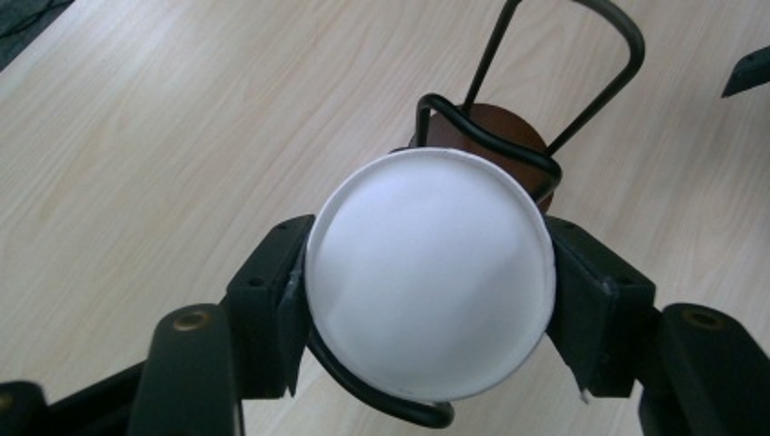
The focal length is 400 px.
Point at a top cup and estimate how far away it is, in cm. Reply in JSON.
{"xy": [429, 280], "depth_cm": 8.3}
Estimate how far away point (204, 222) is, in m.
0.277
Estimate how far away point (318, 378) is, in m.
0.252
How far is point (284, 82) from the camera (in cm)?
30.7
